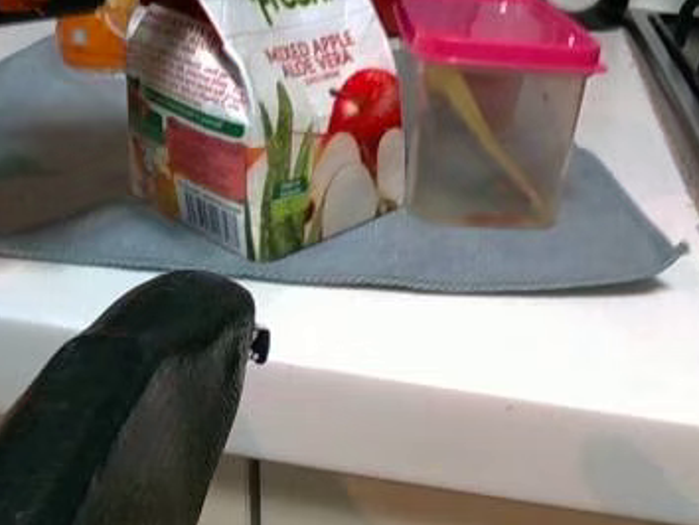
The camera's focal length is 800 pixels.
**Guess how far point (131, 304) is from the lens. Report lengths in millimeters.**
I'd estimate 87 mm.

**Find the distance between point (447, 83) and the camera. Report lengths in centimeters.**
25 cm, roughly.

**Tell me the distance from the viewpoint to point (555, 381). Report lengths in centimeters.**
20 cm or so.

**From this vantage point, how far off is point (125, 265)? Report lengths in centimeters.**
Looks like 25 cm.

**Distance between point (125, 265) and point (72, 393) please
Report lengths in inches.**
It's about 7 in.

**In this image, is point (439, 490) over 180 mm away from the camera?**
Yes.

